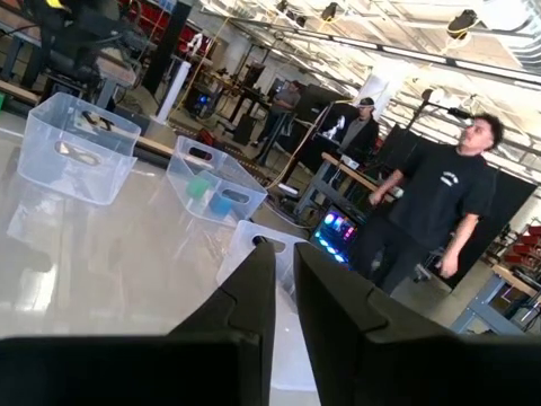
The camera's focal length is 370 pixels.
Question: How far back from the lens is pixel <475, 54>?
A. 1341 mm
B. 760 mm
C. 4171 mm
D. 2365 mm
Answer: C

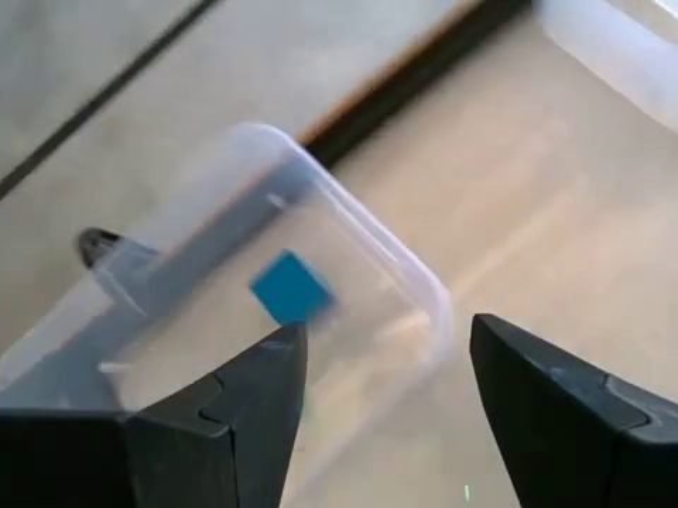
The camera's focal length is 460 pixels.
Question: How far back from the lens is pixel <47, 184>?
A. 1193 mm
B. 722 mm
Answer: A

